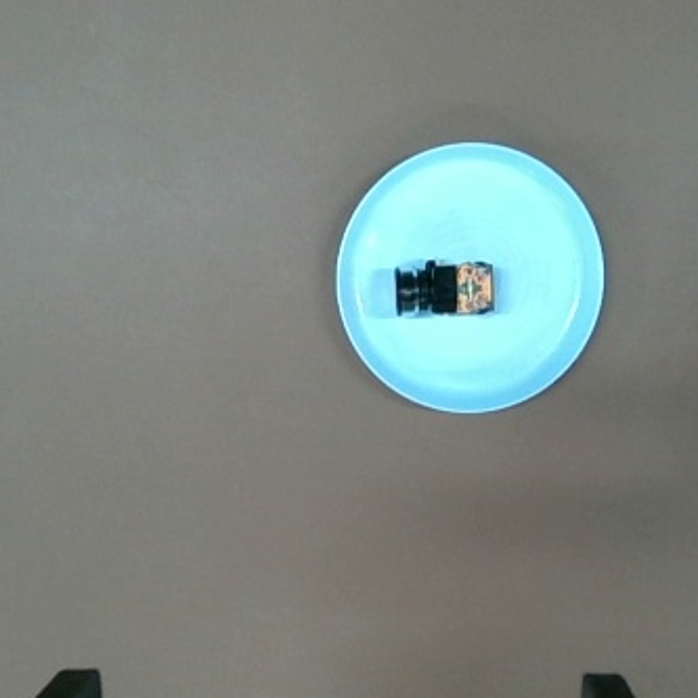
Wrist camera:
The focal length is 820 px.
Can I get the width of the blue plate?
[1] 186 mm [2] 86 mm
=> 1
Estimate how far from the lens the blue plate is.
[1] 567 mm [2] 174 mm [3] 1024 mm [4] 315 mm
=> 1
